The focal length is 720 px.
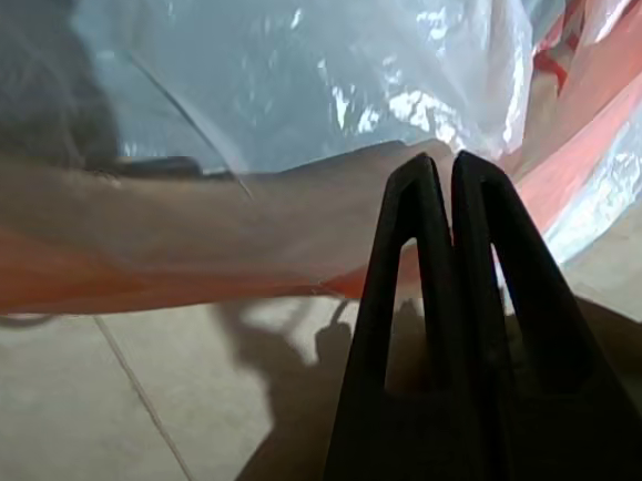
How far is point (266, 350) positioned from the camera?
19.89 inches

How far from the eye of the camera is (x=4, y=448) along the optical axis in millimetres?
468

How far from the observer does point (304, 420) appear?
0.54m

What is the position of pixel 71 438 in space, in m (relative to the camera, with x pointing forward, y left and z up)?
(0.481, 0.157, -0.125)

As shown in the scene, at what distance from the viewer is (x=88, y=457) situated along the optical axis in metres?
0.49

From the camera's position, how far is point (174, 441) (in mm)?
507

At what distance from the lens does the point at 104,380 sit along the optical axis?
0.47 m

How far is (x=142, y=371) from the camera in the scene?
47.8 cm

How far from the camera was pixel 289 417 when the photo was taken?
532 millimetres

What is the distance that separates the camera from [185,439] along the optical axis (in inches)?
20.03
